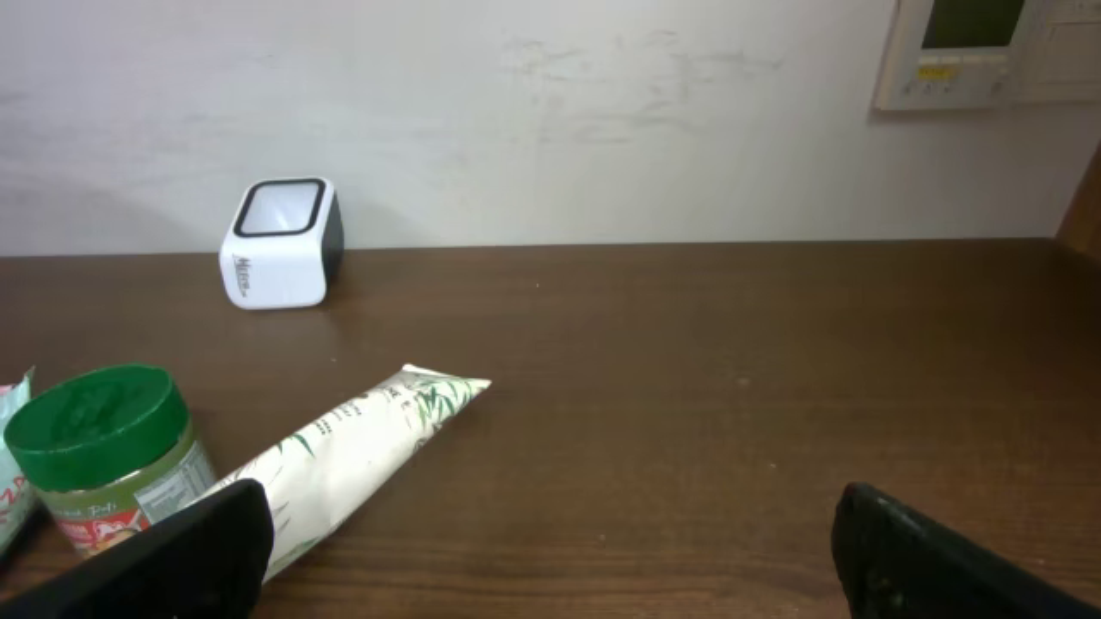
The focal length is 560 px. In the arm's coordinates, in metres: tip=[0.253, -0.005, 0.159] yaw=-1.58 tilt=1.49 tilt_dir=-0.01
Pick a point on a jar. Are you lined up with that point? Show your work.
Jar: pixel (105, 446)
Going straight down, the gripper lands: below the image
Gap right in the image ~ -0.196 m
Gap up in the image ~ 0.114 m
Image right, in the arm's axes = (cos(yaw), sin(yaw)) = (cos(-1.58), sin(-1.58)) = (-0.009, -1.000)
Image up, in the arm's axes = (-sin(yaw), cos(yaw)) = (1.000, -0.009)
Move = gap right * image right + gap up * image up = -0.196 * (-0.009, -1.000) + 0.114 * (1.000, -0.009) = (0.116, 0.195) m
Goal = tip + move = (0.253, -0.005) + (0.116, 0.195) = (0.369, 0.190) m
Distance to move = sqrt(0.116**2 + 0.195**2) = 0.227 m
Lined up (within 0.02 m)? 0.227 >= 0.02, so no
